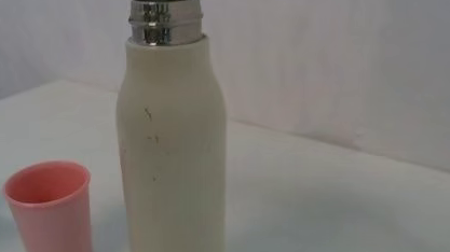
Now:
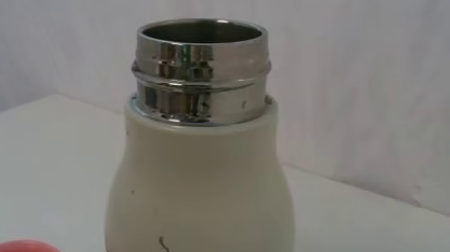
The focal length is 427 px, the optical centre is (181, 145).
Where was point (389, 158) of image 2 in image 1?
[333, 113]
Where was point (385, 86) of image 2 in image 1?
[326, 54]
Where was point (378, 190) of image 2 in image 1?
[327, 139]
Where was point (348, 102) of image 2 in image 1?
[299, 70]
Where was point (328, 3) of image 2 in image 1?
out of view
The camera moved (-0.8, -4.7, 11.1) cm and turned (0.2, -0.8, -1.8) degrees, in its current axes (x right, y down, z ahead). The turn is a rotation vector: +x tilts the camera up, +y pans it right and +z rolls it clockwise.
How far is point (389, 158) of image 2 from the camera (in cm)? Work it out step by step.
Same point in image 1: (333, 113)
Lens distortion: small
Without the rotation = (333, 113) rotated by (-0.2, 0.8, 1.8) degrees = (341, 119)
Disparity in x = 341 - 389 = -48 px
Pixels from centre = 341 - 181 = 160 px
Depth = (focal length * move right - pixels from centre * move ahead) / disparity = (427 * (-0.8) - 160 * 11.1) / (-48) = (-341.6 - 1776) / (-48) = -2117.6 / (-48) = 44.1 cm
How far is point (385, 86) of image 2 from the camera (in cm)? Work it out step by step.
Same point in image 1: (326, 54)
Lens distortion: small
Without the rotation = (326, 54) rotated by (-0.2, 0.8, 1.8) degrees = (335, 60)
Disparity in x = 335 - 385 = -50 px
Pixels from centre = 335 - 181 = 154 px
Depth = (focal length * move right - pixels from centre * move ahead) / disparity = (427 * (-0.8) - 154 * 11.1) / (-50) = (-341.6 - 1709.4) / (-50) = -2051 / (-50) = 41.0 cm
